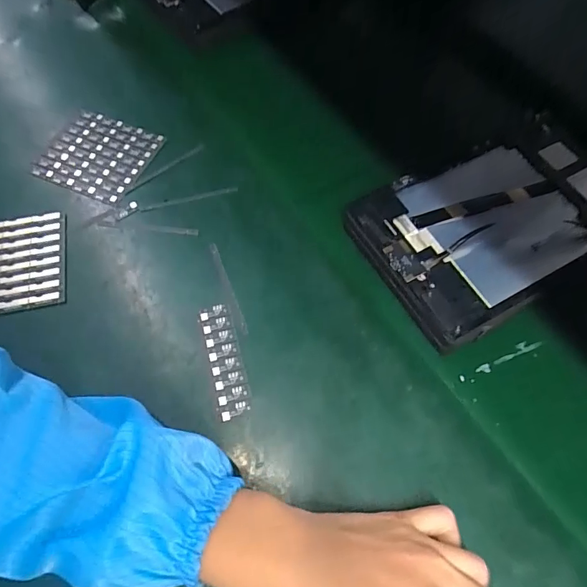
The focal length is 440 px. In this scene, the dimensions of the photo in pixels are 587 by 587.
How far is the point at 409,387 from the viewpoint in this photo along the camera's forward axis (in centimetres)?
34.8

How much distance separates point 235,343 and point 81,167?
25.1cm

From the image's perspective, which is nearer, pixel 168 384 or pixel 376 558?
pixel 376 558

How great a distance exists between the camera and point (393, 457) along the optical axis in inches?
12.73

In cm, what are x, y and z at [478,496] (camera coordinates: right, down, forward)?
(13.1, 14.4, 31.4)

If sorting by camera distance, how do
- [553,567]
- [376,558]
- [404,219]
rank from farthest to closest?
[404,219] → [553,567] → [376,558]

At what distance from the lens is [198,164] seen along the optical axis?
0.440 m

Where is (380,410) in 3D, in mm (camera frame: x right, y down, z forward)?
(67, 90, 341)

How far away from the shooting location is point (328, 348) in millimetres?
361

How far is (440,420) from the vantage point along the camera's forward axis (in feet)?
1.113

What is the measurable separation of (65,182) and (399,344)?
1.170 feet

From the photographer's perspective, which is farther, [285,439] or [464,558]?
[285,439]

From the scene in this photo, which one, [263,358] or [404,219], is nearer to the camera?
[263,358]

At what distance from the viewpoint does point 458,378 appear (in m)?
0.355

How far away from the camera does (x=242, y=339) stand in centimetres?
36.0

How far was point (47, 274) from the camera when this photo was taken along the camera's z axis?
15.25 inches

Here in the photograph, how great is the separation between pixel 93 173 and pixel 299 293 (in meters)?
0.244

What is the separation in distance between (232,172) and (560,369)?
35.3 centimetres

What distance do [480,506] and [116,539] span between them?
0.240 meters

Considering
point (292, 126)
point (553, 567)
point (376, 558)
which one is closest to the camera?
point (376, 558)

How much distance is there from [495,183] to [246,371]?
28.3 centimetres

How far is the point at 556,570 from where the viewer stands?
294 millimetres

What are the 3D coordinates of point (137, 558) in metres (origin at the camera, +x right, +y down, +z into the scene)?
(-0.082, 0.139, 0.232)
